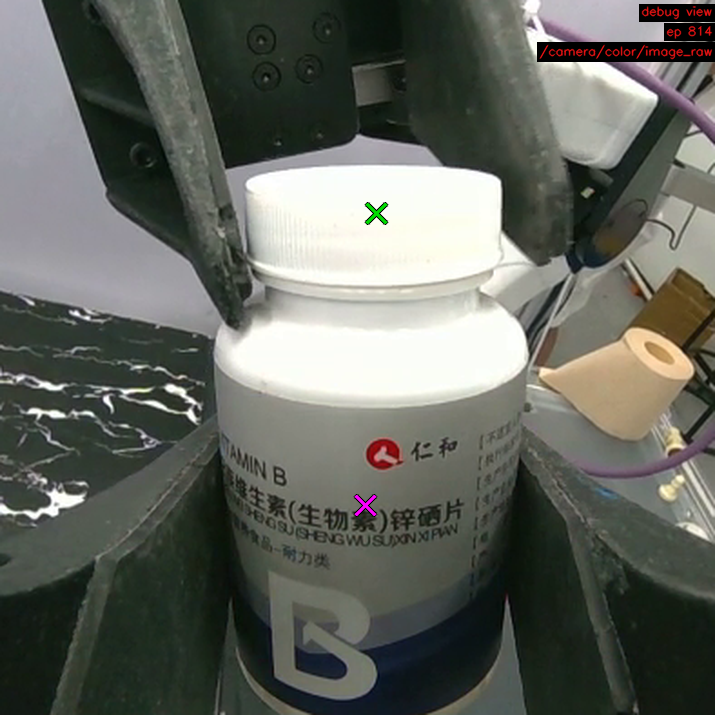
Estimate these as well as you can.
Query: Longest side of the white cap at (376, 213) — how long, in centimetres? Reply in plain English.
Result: 3.6 centimeters or so.
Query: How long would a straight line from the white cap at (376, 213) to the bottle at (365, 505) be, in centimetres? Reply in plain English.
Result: About 4.0 centimeters.
